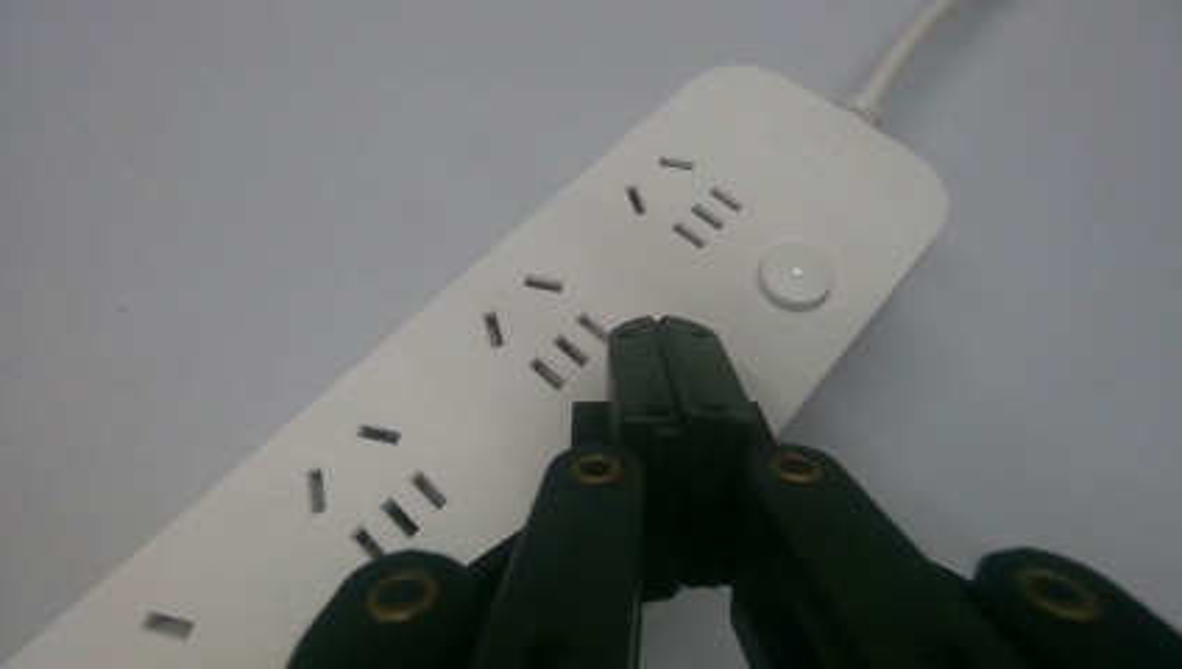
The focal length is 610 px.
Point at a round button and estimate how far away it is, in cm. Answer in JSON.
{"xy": [793, 266], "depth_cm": 12.2}
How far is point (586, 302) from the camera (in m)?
0.120
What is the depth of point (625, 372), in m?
0.084
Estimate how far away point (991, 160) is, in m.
0.175
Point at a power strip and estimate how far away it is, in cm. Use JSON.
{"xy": [748, 221], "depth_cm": 12.8}
